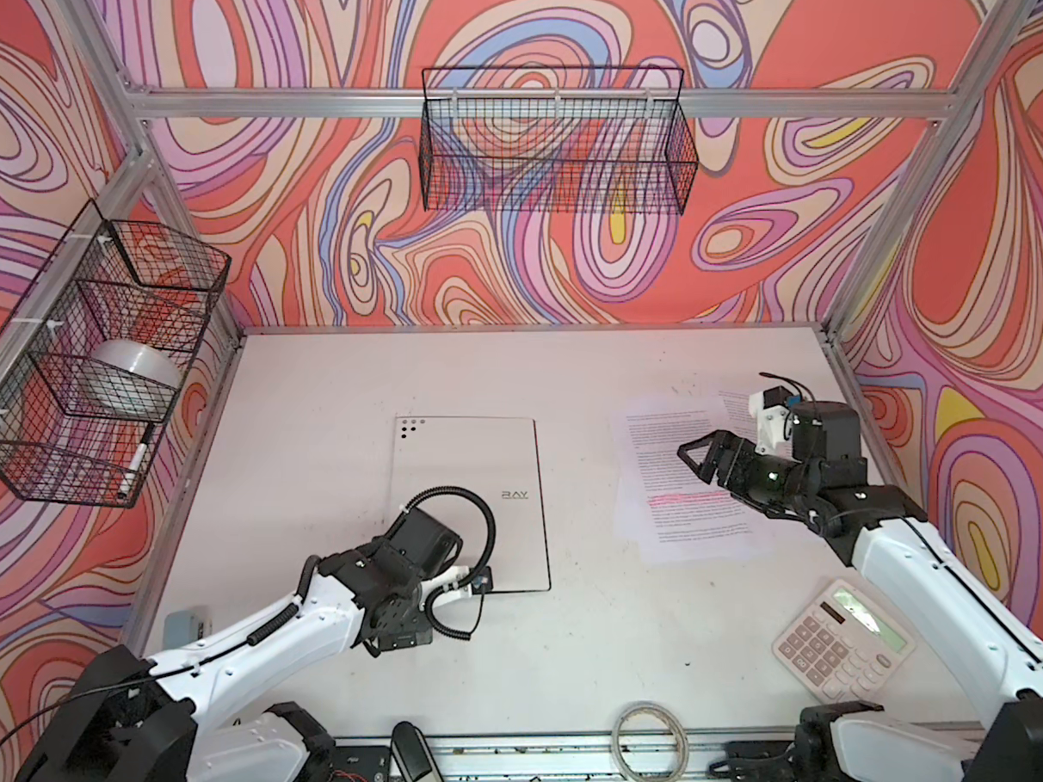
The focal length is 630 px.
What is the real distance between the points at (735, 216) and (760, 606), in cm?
65.0
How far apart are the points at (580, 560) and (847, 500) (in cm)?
41.9
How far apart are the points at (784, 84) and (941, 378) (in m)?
0.51
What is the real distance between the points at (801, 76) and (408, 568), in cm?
88.7
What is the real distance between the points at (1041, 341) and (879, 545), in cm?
46.1
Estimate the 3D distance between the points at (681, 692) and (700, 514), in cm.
26.6
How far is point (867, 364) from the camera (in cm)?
119.3
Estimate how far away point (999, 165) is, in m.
0.87
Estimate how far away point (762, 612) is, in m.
0.88
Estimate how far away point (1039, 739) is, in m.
0.40
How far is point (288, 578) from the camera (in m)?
0.56
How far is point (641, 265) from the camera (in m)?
1.19
